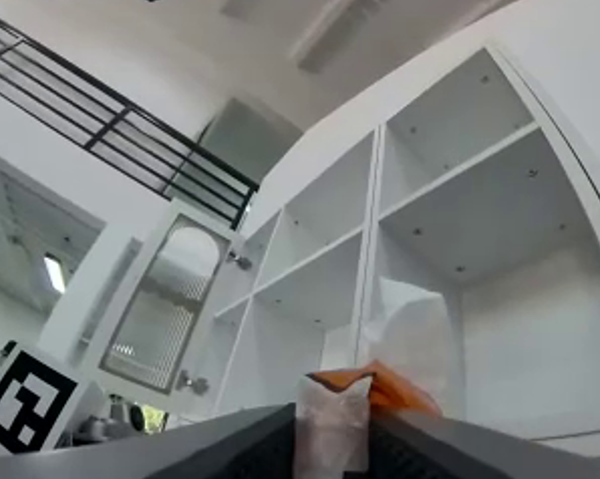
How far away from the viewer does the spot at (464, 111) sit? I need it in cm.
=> About 55.5 cm.
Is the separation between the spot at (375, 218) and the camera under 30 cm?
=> No.
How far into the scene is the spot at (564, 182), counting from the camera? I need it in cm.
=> About 30.3 cm.
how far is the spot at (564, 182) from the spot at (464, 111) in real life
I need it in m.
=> About 0.317 m.
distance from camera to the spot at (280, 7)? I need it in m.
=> About 3.703 m.
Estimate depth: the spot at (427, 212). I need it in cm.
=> About 41.1 cm.
